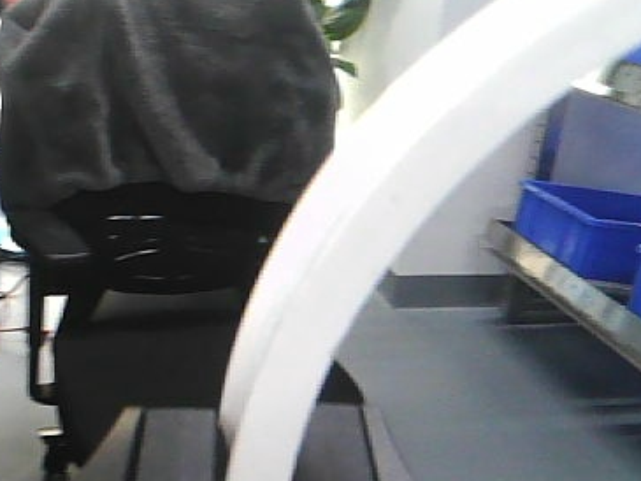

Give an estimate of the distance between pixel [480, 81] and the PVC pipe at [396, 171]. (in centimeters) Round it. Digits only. 1
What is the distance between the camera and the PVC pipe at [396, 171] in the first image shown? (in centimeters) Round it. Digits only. 8
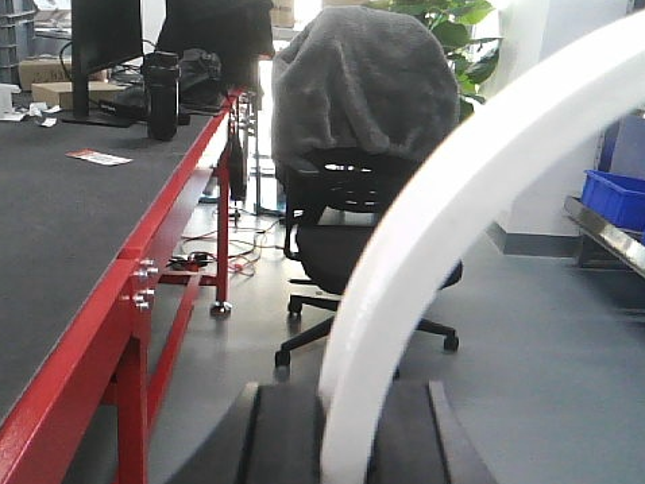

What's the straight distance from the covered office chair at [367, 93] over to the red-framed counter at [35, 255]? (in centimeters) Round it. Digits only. 143
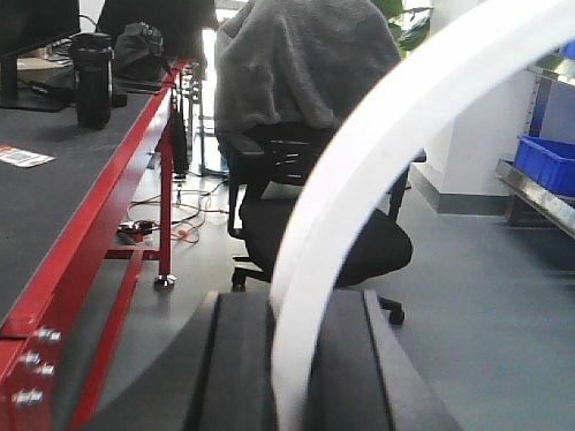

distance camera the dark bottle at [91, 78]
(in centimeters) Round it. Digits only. 121
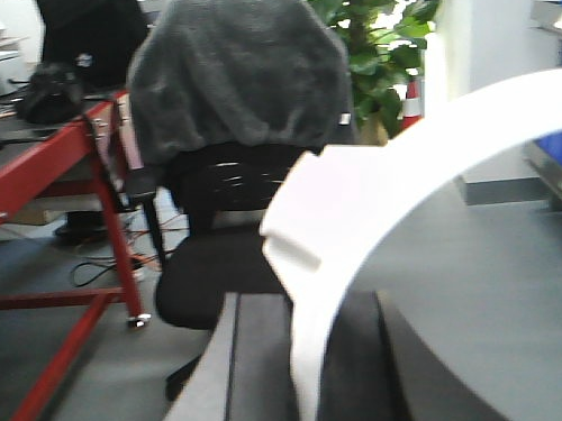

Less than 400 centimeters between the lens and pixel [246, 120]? Yes
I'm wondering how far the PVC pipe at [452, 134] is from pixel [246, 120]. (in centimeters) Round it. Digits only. 153
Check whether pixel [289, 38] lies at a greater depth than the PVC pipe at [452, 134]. Yes
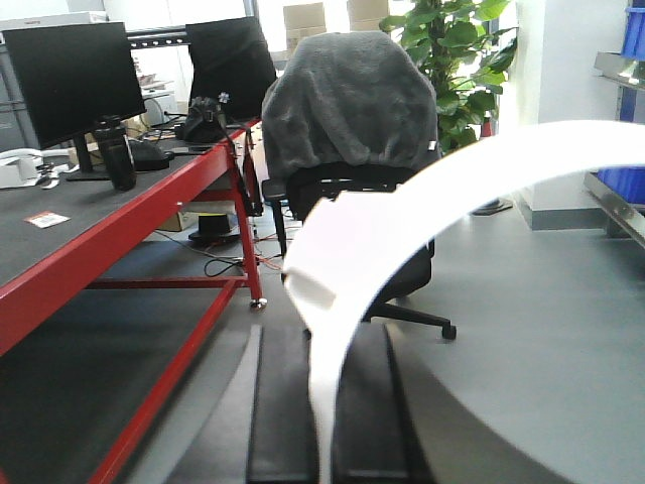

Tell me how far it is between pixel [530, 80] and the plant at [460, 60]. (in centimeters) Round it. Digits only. 39
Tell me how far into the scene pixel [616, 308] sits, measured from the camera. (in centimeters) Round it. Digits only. 187
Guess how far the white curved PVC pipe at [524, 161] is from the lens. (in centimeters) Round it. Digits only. 9
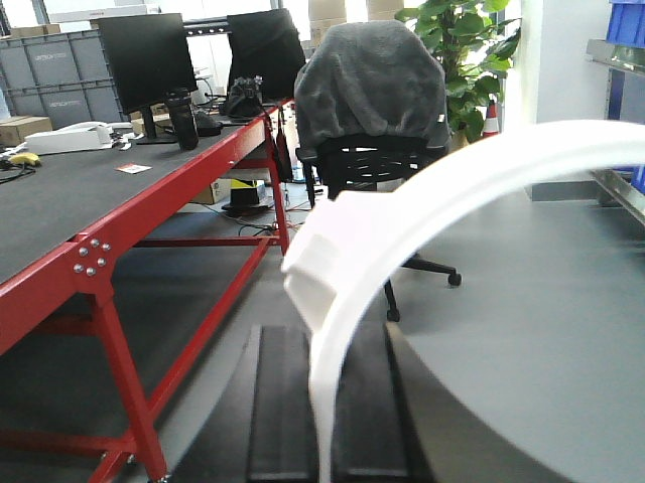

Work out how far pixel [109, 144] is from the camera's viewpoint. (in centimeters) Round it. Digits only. 196
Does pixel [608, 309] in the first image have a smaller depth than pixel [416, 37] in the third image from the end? Yes
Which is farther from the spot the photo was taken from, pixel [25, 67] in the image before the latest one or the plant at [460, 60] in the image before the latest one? plant at [460, 60] in the image before the latest one
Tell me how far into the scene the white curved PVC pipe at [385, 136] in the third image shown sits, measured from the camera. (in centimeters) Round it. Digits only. 8
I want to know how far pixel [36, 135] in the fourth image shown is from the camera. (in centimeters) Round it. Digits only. 152
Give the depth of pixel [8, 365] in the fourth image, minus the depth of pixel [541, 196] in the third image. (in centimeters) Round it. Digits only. -41
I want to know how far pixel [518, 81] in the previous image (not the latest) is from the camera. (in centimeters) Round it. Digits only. 262
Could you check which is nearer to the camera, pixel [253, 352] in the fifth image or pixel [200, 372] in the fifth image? pixel [253, 352] in the fifth image
